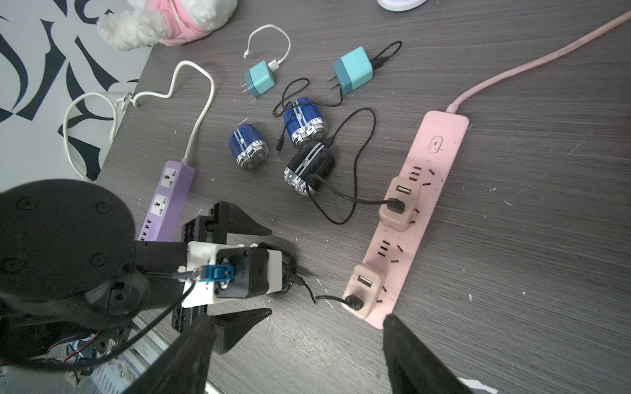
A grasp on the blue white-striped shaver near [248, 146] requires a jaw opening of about 5.6 centimeters.
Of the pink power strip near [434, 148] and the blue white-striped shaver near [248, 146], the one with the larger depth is the blue white-striped shaver.
